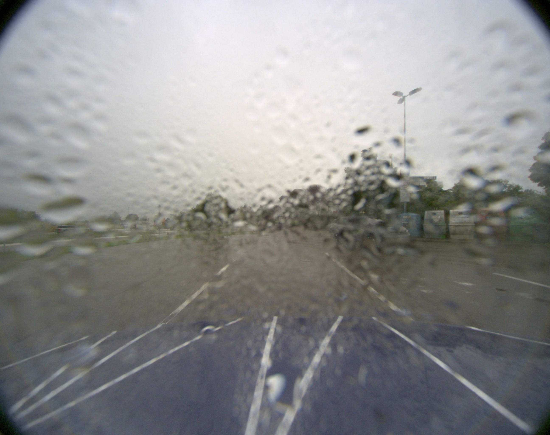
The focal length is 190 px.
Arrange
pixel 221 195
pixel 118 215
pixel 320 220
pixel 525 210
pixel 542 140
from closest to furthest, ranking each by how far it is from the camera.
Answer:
pixel 525 210
pixel 542 140
pixel 221 195
pixel 320 220
pixel 118 215

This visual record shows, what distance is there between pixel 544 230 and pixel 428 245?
406 centimetres

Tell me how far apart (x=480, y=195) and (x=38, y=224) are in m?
88.3

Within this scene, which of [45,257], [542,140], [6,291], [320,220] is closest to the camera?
[6,291]

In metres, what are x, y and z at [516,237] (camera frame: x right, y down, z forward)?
(11.56, 0.83, 9.28)

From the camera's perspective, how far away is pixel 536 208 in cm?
885

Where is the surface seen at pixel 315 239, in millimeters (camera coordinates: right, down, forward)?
(3080, 1539, 15125)

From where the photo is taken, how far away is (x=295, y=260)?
7624 millimetres

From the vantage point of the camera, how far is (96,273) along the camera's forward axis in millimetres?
6294

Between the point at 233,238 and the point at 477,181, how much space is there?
175 feet

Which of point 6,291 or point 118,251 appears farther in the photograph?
point 118,251

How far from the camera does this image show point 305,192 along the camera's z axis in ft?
219

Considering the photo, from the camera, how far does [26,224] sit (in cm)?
3502

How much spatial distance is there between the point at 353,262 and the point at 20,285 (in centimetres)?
980

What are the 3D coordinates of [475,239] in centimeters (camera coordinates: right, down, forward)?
(1185, 119, 1147)

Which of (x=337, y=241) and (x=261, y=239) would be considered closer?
(x=337, y=241)

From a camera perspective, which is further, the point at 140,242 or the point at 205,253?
the point at 140,242

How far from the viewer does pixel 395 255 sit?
8372 millimetres

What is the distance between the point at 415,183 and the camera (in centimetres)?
7893

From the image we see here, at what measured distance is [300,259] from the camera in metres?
7.94

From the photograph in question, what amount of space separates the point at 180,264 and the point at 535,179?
66.8 feet

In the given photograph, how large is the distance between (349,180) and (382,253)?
989cm

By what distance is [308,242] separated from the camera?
13.0 metres
